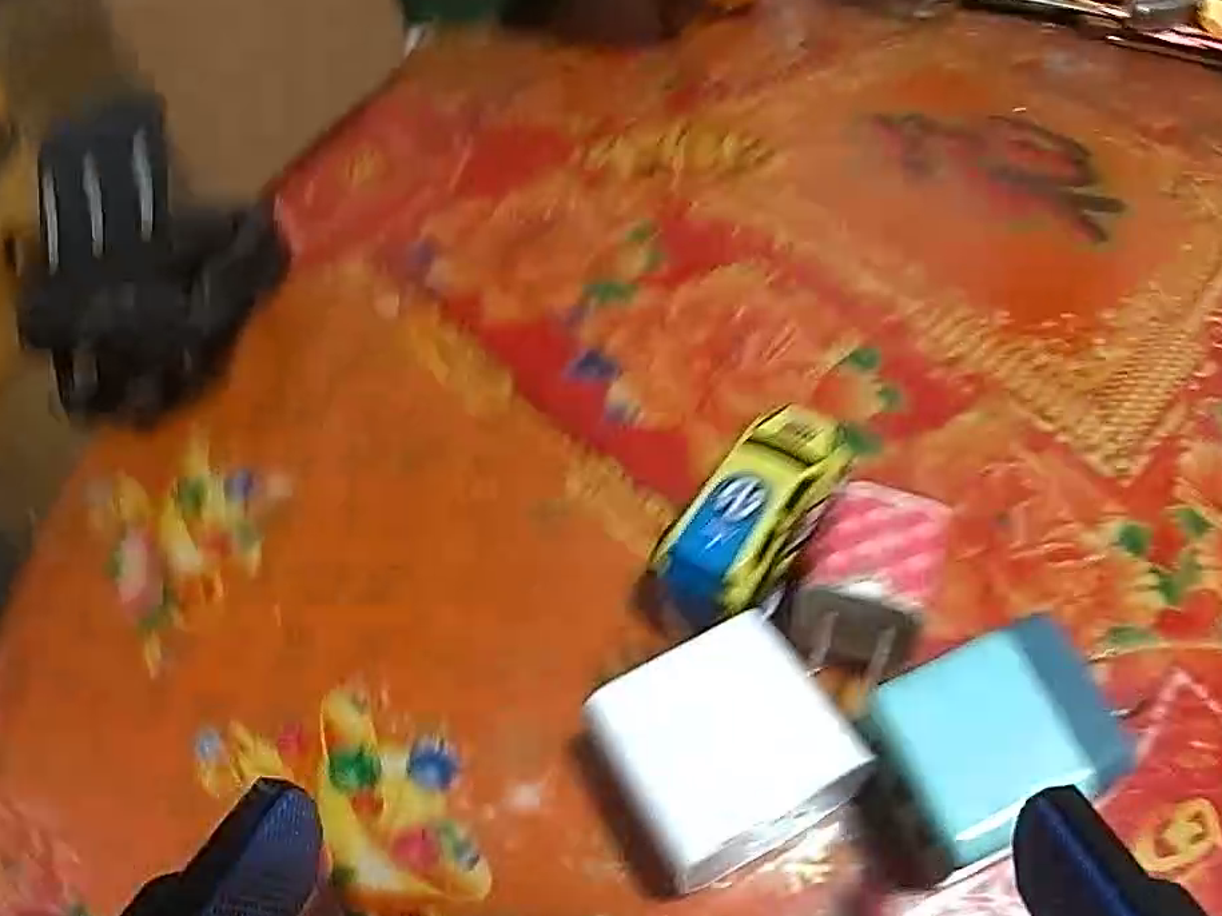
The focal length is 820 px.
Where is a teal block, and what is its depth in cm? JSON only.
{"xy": [998, 751], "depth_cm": 15.8}
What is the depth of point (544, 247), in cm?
32.6
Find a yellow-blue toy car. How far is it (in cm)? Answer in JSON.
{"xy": [751, 517], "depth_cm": 20.0}
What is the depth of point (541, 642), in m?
0.22
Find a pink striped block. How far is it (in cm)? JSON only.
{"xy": [884, 537], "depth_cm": 18.9}
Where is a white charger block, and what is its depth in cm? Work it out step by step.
Position in the image: (724, 751)
Edge pixels: (618, 804), (827, 696)
Size in the image = √((827 - 618)² + (804 - 696)²) = 235 px
Actual size ≈ 4.9 cm
Depth = focal length × actual size / size in the image = 820 × 4.9 / 235 = 17.1 cm
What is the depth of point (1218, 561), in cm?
22.0
